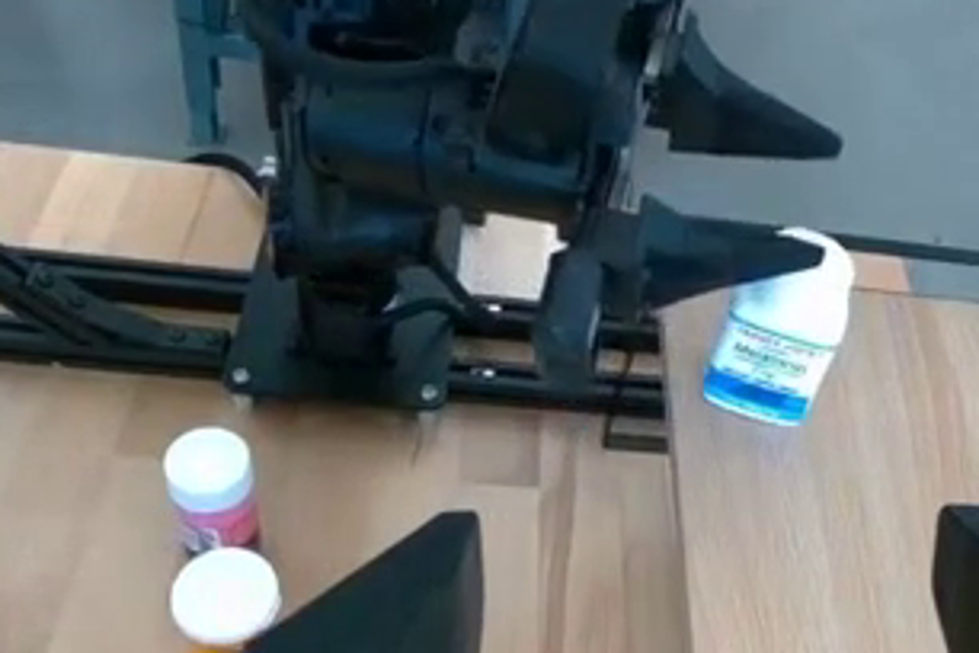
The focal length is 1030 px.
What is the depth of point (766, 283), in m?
0.430
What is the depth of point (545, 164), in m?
0.381
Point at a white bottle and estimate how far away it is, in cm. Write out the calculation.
Pixel: (788, 318)
Opposite edges: (730, 305), (835, 344)
Span in pixels = √((835 − 730)² + (344 − 305)²) = 112 px
Actual span ≈ 4.7 cm
Distance = focal length × actual span / span in pixels = 1030 × 4.7 / 112 = 43.2 cm
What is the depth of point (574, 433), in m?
0.633
